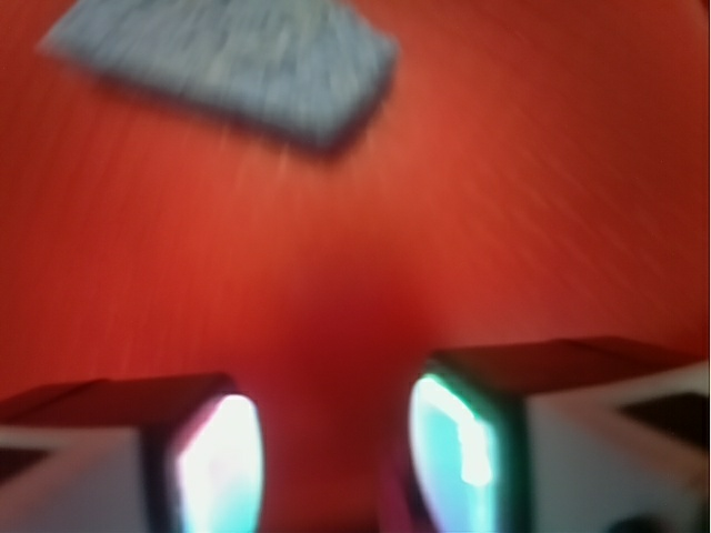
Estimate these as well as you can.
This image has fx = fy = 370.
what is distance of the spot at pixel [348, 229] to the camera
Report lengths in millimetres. 93 mm
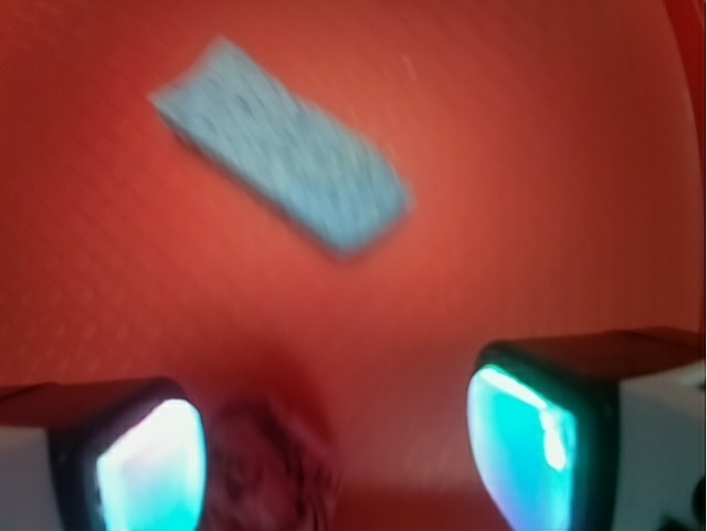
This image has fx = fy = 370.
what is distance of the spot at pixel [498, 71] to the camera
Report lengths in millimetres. 116 mm
